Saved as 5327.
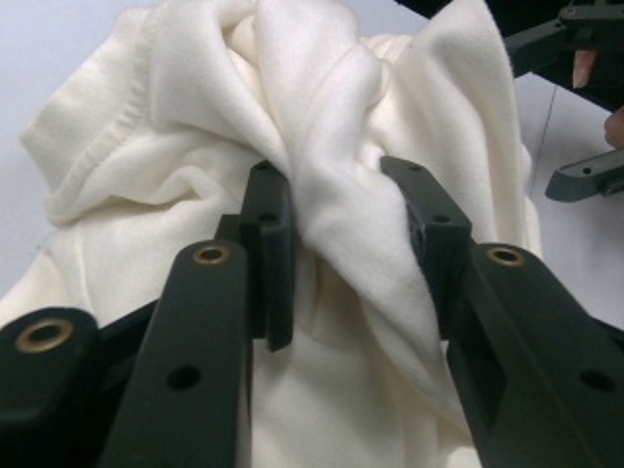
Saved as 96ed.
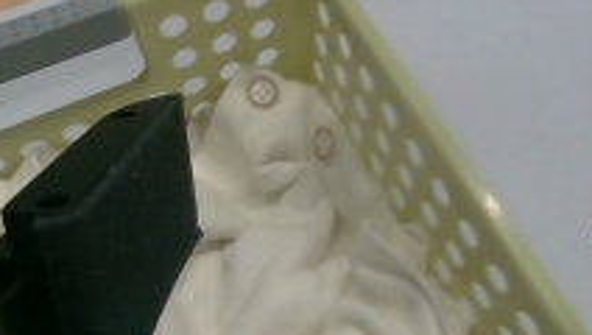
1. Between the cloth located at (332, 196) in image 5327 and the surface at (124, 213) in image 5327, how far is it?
7.6 cm or so.
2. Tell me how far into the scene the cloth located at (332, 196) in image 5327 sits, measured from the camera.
Its depth is about 9.1 cm.
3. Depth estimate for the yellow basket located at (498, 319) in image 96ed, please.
Looks like 16.9 cm.
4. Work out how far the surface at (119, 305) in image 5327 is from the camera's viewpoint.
Its depth is about 11.5 cm.
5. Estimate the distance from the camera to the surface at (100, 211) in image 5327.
It's about 13.7 cm away.
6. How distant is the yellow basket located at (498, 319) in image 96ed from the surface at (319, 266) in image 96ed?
Approximately 6.1 cm.
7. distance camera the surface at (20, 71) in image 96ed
Close to 19.4 cm.
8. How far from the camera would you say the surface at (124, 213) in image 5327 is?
Approximately 13.2 cm.
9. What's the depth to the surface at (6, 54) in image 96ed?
It's roughly 18.9 cm from the lens.
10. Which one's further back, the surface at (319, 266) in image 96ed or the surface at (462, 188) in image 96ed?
The surface at (319, 266) in image 96ed is further away.
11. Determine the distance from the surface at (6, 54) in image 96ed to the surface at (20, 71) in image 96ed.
~0.6 cm
